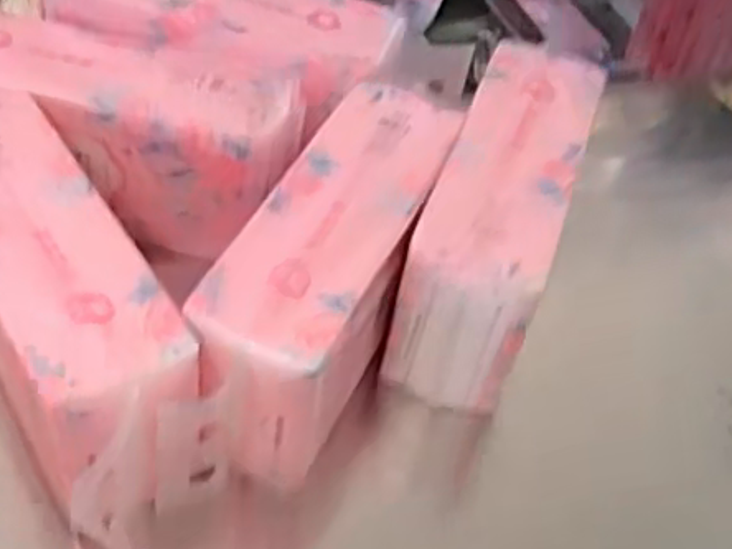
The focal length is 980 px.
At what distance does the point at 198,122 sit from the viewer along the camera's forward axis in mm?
658

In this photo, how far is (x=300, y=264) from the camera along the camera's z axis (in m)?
0.570

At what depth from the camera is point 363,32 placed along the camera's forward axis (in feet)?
2.344

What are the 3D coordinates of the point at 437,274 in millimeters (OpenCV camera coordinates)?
(43, 0, 594)

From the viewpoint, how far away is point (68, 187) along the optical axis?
593mm

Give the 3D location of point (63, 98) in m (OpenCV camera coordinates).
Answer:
(-0.209, -0.122, 0.664)

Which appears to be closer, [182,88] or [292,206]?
[292,206]

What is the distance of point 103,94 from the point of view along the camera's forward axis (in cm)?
67.3

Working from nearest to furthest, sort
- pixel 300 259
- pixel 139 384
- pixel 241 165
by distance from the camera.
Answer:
pixel 139 384 → pixel 300 259 → pixel 241 165

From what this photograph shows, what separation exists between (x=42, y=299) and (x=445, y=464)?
1.022ft

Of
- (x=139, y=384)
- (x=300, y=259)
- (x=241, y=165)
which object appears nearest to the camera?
(x=139, y=384)

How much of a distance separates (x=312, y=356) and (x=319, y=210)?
0.119 meters

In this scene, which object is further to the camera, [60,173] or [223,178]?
[223,178]

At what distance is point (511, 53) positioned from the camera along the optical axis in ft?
2.454

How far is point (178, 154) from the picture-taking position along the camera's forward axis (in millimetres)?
664

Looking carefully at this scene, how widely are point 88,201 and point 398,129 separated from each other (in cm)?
21.5

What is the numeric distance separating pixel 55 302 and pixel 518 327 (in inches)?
10.80

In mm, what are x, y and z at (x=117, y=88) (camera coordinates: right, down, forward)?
(-174, -131, 676)

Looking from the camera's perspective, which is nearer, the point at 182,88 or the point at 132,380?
the point at 132,380

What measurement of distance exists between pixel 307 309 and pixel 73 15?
12.75 inches

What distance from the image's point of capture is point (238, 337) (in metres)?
0.529

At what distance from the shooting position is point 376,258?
58.2 centimetres

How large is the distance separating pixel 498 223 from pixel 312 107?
0.160m
